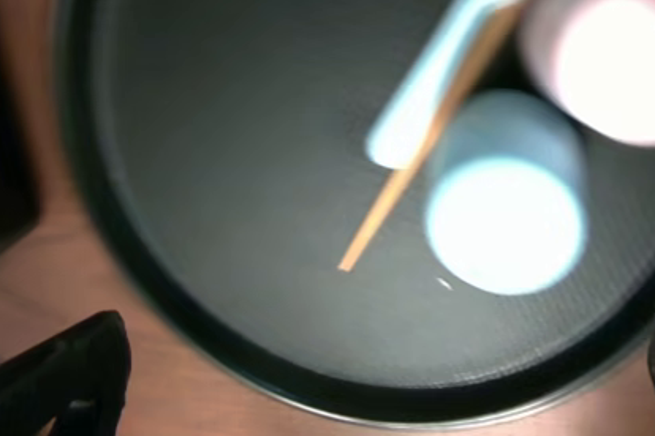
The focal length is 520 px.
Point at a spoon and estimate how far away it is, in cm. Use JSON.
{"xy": [465, 10], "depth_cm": 24.7}
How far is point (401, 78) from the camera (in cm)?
26.5
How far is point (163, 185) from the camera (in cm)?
31.5
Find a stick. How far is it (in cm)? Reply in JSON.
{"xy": [389, 196], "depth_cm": 28.5}
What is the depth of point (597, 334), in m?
0.279
